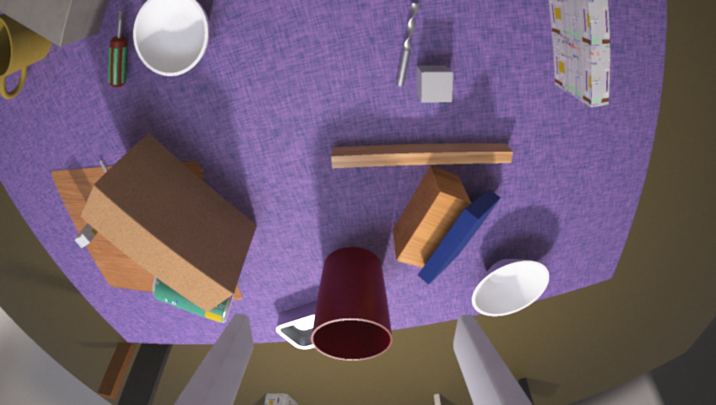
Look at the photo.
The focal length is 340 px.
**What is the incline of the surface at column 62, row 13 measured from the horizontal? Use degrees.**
0

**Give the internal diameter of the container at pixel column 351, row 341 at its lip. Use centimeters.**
9.3

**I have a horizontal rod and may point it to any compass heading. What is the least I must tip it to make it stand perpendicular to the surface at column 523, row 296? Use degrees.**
39

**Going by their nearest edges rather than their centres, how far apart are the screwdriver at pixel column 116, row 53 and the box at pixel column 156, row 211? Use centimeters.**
6.8

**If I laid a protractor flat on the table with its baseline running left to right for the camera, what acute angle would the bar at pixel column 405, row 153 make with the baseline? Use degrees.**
3

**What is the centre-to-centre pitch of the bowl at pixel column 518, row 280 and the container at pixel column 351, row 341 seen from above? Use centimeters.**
23.5

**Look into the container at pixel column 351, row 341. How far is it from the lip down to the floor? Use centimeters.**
11.8

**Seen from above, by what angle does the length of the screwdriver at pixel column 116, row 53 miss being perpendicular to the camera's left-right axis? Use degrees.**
18

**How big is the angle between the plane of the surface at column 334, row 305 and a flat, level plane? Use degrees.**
88

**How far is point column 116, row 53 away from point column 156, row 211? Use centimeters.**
18.0

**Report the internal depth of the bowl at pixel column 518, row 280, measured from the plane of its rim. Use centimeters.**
3.9

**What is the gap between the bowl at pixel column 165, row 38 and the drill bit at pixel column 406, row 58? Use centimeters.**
18.8

